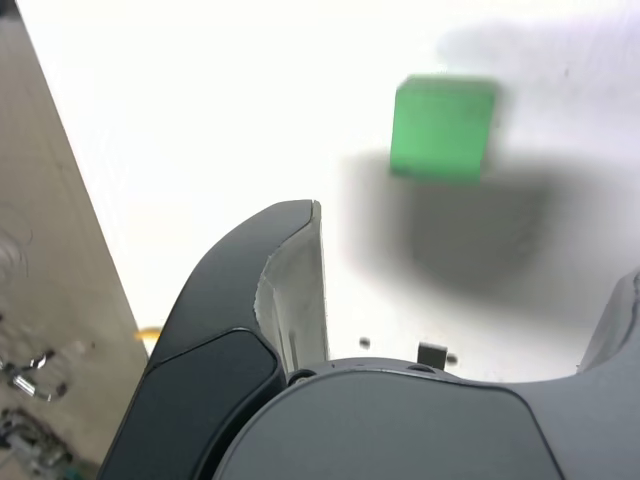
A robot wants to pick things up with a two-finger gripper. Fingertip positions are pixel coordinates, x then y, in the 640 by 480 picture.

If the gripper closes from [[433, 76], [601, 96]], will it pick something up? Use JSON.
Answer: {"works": false, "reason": "finger_hits_object"}

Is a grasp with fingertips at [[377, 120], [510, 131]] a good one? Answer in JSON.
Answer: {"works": true}

